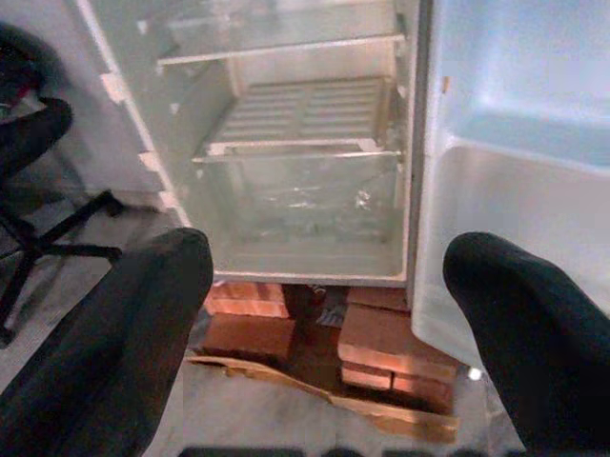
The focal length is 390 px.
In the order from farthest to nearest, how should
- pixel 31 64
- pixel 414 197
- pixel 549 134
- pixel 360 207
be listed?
1. pixel 31 64
2. pixel 360 207
3. pixel 414 197
4. pixel 549 134

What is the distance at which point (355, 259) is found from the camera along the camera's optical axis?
77.3cm

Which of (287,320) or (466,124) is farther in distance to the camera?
(287,320)

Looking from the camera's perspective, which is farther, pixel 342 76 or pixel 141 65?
pixel 342 76

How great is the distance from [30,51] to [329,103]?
903 mm

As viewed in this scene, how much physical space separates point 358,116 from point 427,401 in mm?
540

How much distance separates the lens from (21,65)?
100.3 centimetres

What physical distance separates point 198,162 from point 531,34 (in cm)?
54.8

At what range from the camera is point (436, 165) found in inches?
15.28

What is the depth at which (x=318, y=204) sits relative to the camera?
0.767 meters

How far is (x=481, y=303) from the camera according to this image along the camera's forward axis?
88 millimetres

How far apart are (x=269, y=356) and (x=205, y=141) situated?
0.475 meters

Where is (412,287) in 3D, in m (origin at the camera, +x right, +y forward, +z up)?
(0.157, 0.581, -0.088)

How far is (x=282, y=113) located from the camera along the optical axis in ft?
2.384

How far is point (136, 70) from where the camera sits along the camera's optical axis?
1.829ft

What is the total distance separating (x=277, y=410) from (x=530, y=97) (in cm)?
72.8

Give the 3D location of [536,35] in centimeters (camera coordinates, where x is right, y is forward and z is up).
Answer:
(20.0, 33.7, 16.8)

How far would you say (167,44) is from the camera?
24.04 inches

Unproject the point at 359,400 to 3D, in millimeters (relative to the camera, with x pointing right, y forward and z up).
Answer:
(102, 750, -333)

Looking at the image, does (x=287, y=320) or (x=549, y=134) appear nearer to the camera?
(x=549, y=134)

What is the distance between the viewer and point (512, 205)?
408mm

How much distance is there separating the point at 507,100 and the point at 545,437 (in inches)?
14.98

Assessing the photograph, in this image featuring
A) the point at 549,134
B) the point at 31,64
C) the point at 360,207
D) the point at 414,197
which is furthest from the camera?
the point at 31,64
